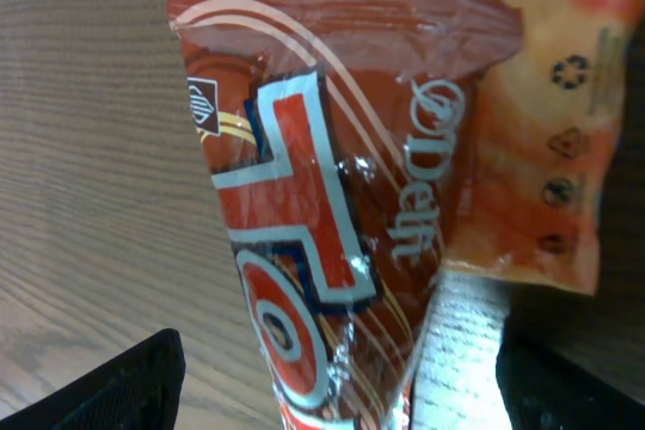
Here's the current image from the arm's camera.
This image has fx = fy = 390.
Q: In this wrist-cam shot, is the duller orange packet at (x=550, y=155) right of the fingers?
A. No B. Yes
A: B
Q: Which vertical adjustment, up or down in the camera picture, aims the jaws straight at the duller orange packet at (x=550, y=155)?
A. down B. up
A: B
